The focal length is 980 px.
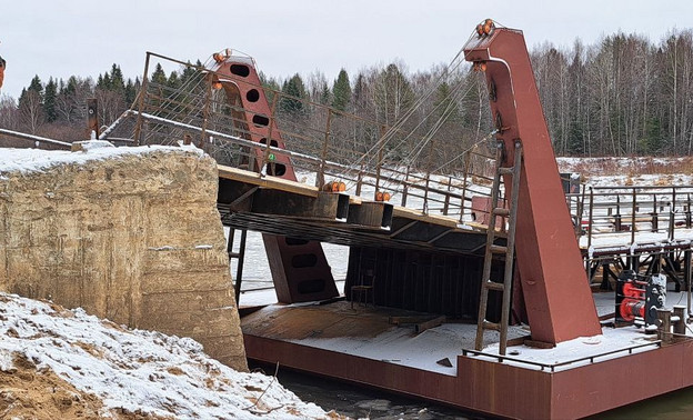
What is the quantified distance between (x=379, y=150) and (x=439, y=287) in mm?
6250

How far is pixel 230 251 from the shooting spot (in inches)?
918

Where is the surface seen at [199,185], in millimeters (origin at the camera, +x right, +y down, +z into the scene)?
(-1977, -336, 13195)

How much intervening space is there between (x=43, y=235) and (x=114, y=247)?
95cm

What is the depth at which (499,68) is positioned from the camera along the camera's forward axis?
17359mm

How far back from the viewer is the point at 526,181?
1766cm

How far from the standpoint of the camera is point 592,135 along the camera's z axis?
66.9 metres

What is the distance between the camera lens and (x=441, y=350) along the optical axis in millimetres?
19516

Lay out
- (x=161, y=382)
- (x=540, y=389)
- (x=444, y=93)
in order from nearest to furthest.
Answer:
(x=161, y=382) → (x=540, y=389) → (x=444, y=93)

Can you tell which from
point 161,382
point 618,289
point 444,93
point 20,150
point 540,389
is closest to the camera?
point 161,382

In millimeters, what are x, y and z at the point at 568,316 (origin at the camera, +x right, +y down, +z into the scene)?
(4130, 1977, 18312)

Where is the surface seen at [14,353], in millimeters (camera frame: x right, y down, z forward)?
(-3151, 1367, 9336)

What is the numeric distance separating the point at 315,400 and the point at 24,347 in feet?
33.2

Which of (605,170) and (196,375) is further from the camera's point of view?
(605,170)

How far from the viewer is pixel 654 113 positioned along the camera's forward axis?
215 feet

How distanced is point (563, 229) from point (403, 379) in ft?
13.6

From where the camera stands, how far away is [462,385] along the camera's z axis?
17469 millimetres

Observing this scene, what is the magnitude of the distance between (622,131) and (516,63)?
5035 centimetres

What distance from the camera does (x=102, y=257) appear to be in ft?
40.5

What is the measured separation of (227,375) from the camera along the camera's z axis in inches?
466

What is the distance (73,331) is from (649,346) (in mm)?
11795

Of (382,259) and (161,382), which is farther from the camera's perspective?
(382,259)
